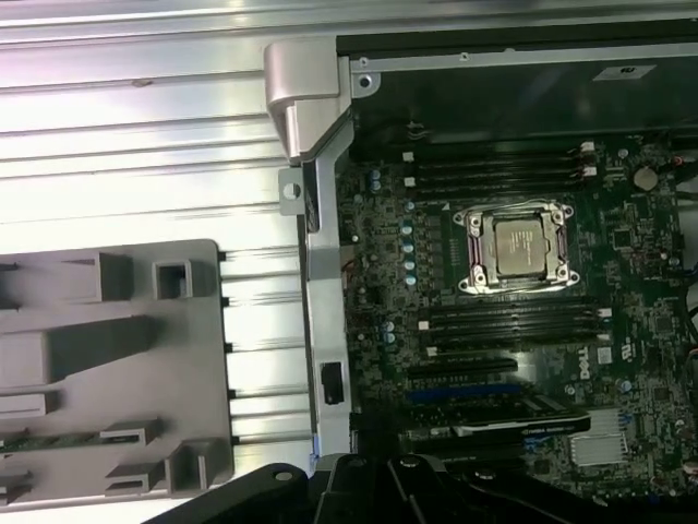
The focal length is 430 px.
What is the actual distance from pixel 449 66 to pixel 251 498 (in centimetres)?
20.4

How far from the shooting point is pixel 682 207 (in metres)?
0.37

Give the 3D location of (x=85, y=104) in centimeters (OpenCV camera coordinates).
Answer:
(-23.1, -14.5, 37.7)

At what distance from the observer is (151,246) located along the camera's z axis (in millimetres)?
367

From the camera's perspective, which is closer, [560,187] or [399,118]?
[399,118]

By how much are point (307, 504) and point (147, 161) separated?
352 millimetres

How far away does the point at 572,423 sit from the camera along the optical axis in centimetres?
28.6

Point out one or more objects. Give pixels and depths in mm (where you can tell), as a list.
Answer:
- processor socket (518, 246): 353 mm
- grey holder plate (120, 360)
- thin green ram stick (49, 440): 351 mm

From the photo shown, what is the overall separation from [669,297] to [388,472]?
1.180 ft

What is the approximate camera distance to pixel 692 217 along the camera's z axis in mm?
370

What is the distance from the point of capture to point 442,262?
35.2 cm

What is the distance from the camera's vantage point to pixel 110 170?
1.232ft

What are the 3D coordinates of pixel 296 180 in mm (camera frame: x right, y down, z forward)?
(-26, -45, 224)

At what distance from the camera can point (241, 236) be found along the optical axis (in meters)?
0.38

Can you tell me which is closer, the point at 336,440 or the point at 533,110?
the point at 336,440

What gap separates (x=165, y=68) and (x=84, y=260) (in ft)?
0.60

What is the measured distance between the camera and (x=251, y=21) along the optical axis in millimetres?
382
